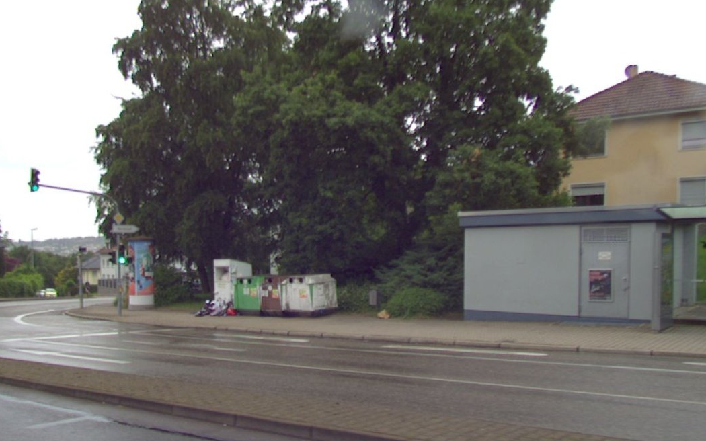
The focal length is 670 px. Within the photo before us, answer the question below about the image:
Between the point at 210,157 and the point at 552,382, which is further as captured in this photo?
the point at 210,157

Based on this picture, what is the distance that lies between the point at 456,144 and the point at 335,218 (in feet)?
16.9

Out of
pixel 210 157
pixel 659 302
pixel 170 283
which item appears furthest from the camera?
pixel 170 283

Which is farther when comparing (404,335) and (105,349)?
(404,335)

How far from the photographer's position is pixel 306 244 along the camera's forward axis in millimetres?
28312

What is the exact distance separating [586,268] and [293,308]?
9958 mm

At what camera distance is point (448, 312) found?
24.2m

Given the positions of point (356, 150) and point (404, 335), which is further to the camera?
point (356, 150)

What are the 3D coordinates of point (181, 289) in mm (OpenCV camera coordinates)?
(-8431, 3258, 32209)

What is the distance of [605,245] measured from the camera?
19.7m

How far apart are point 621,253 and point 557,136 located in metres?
7.42

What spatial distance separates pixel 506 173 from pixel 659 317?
8.44 m

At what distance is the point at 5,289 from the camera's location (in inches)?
2401

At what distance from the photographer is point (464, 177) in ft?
77.6

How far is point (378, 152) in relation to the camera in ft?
81.5

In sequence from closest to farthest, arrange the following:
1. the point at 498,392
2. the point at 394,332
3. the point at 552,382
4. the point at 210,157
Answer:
the point at 498,392
the point at 552,382
the point at 394,332
the point at 210,157

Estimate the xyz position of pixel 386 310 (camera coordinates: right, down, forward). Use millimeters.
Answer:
(1138, 3076, 23553)

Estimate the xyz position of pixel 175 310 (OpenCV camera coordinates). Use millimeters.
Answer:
(-8092, 4006, 29761)

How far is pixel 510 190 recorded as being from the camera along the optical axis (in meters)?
24.1

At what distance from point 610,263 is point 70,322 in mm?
20227

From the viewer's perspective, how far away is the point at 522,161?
25.8m

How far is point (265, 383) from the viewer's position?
32.4 feet

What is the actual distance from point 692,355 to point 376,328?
862cm
